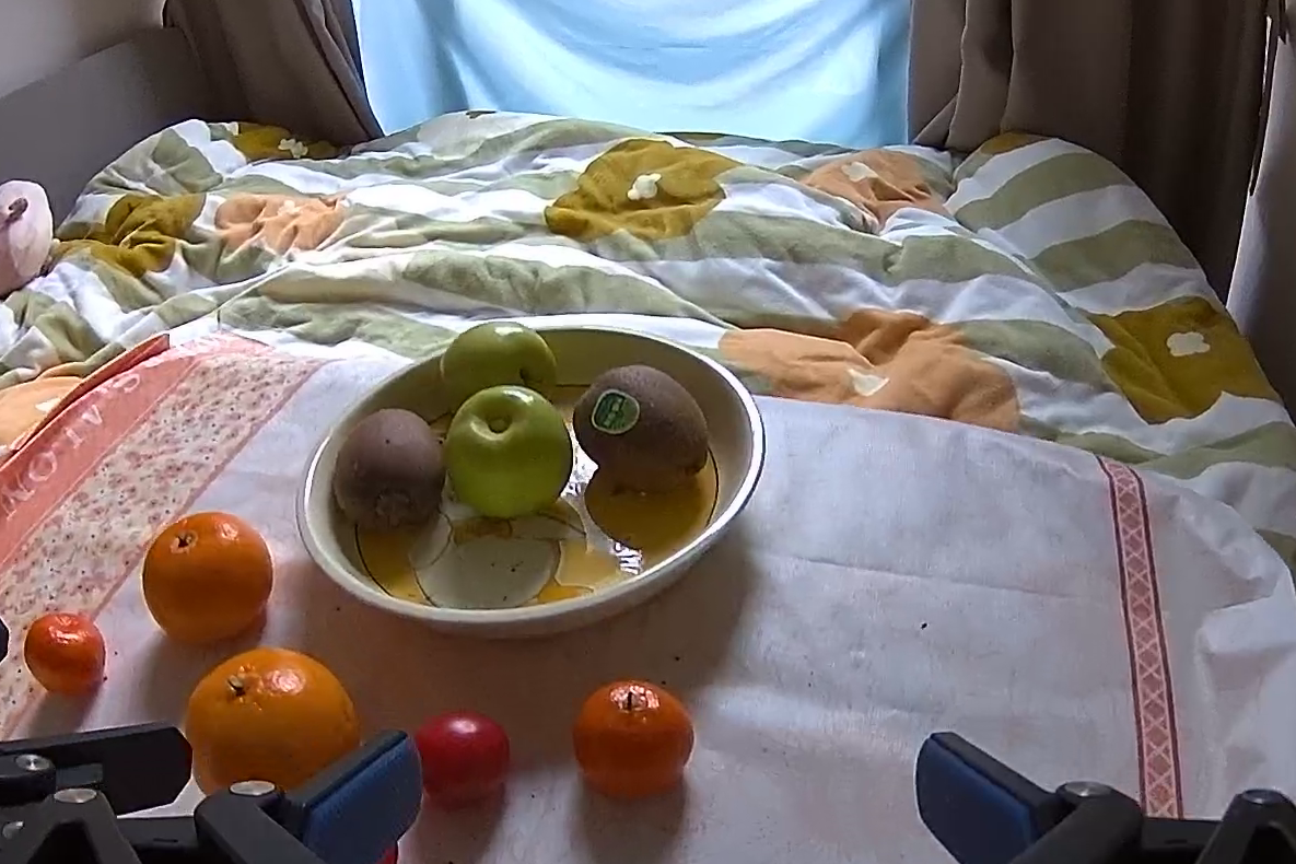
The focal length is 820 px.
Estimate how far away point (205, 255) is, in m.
1.036
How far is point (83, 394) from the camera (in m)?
0.454
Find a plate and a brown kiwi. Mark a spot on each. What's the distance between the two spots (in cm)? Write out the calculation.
Plate: at (562, 569), depth ≈ 32.3 cm
Brown kiwi: at (635, 420), depth ≈ 33.0 cm
Gap across the image ≈ 6.7 cm
Depth gap = 33.0 − 32.3 = 0.7 cm
Distance = √(gap across the image² + depth gap²) = √(6.7² + 0.7²) = 6.7 cm
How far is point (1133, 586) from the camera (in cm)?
30.2
